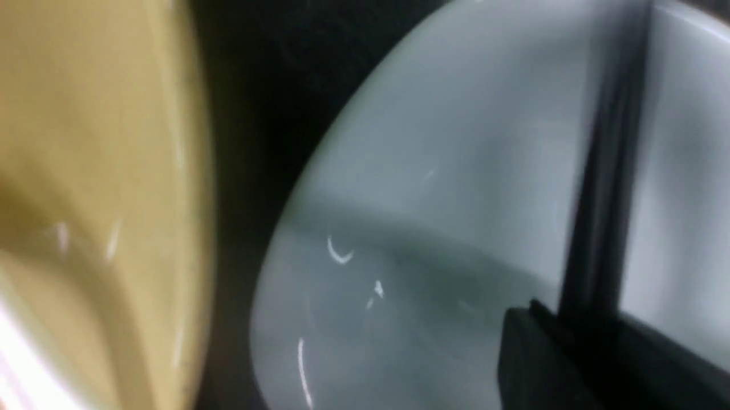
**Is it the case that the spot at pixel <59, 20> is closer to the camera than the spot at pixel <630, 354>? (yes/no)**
No

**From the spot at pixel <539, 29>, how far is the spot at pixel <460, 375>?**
Approx. 10 cm

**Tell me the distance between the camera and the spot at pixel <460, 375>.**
Approx. 15 cm

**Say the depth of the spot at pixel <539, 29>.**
Approx. 12 cm

